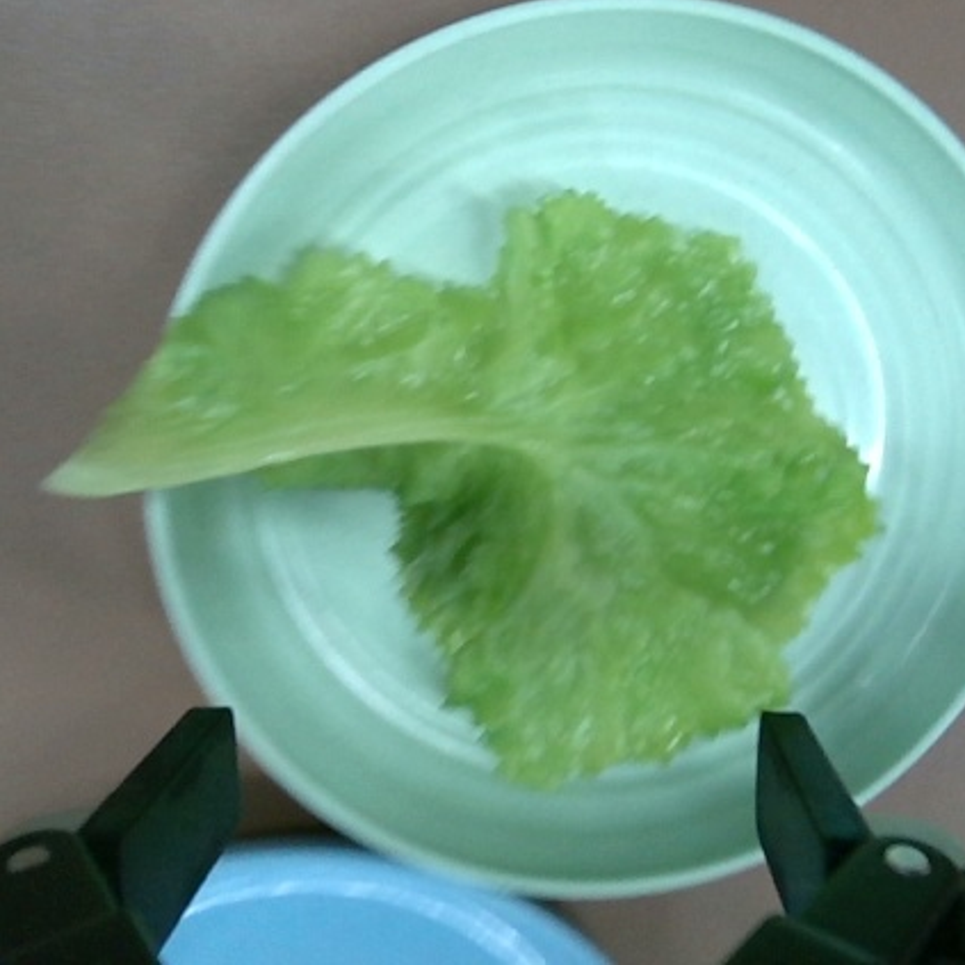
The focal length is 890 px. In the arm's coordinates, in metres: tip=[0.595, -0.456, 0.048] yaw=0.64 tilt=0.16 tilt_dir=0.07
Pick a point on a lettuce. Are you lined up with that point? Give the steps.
Lettuce: at (633, 503)
Where the gripper would land: (486, 689)
Offset right in the picture ≈ 0.034 m
Offset up in the picture ≈ 0.039 m
Picture right, in the arm's axes = (cos(yaw), sin(yaw)) = (cos(0.64), sin(0.64)) = (0.802, 0.597)
Picture up, in the arm's axes = (-sin(yaw), cos(yaw)) = (-0.597, 0.802)
Move = offset right * picture right + offset up * picture up = 0.034 * (0.802, 0.597) + 0.039 * (-0.597, 0.802) = (0.004, 0.052) m
Goal = tip + move = (0.595, -0.456) + (0.004, 0.052) = (0.599, -0.404) m
Distance to move = sqrt(0.004^2 + 0.052^2) = 0.052 m
Lined up (within 0.02 m)? 0.052 >= 0.02, so no
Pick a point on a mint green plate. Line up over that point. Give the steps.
Mint green plate: at (699, 110)
Where the gripper would land: (486, 689)
Offset right in the picture ≈ 0.050 m
Offset up in the picture ≈ 0.122 m
Picture right, in the arm's axes = (cos(yaw), sin(yaw)) = (cos(0.64), sin(0.64)) = (0.802, 0.597)
Picture up, in the arm's axes = (-sin(yaw), cos(yaw)) = (-0.597, 0.802)
Move = offset right * picture right + offset up * picture up = 0.050 * (0.802, 0.597) + 0.122 * (-0.597, 0.802) = (-0.033, 0.128) m
Goal = tip + move = (0.595, -0.456) + (-0.033, 0.128) = (0.562, -0.328) m
Distance to move = sqrt((-0.033)^2 + 0.128^2) = 0.132 m
Lined up to begin with (within 0.02 m)? 0.132 >= 0.02, so no
